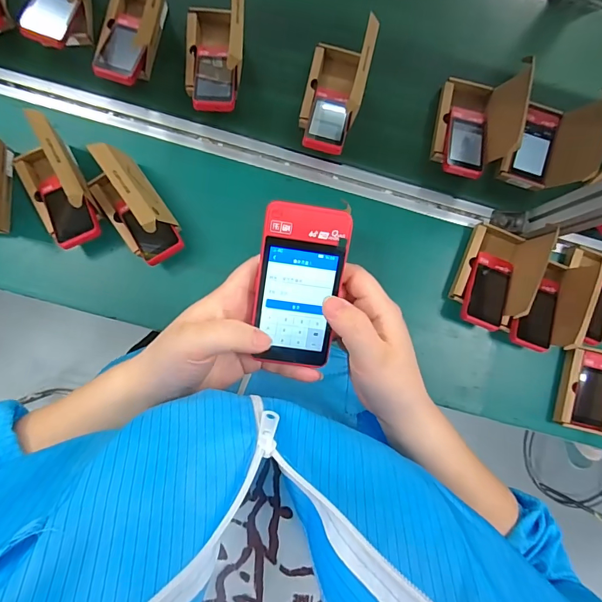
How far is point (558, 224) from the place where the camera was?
2.024 feet

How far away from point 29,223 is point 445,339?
0.700 metres

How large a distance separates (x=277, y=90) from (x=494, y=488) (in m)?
0.696

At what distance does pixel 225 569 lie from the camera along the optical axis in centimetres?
22.4

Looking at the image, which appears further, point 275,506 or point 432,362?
point 432,362

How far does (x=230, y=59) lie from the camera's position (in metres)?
0.611

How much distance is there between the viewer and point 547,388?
2.310ft

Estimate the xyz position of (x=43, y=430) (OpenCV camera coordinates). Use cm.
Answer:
(-19.7, 9.9, 32.1)

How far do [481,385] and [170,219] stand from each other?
1.840 feet

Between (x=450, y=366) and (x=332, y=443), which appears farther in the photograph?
(x=450, y=366)

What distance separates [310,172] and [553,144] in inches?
17.73

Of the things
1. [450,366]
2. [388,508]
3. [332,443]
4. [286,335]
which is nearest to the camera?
[388,508]

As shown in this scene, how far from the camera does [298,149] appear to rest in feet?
2.369

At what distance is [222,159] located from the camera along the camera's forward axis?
71.8 cm

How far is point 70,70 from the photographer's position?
700mm

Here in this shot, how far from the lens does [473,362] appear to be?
0.691 meters

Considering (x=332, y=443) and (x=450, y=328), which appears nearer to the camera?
(x=332, y=443)

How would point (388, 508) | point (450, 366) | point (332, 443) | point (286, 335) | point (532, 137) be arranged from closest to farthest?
point (388, 508) → point (332, 443) → point (286, 335) → point (450, 366) → point (532, 137)

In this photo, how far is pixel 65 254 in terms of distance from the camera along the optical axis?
678mm

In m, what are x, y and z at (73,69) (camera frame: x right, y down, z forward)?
(-0.380, -0.386, 0.699)

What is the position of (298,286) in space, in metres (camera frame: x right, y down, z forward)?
(-0.002, -0.011, 0.308)

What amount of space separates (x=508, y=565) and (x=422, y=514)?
5.1 centimetres

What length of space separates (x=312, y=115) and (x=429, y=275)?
0.329m
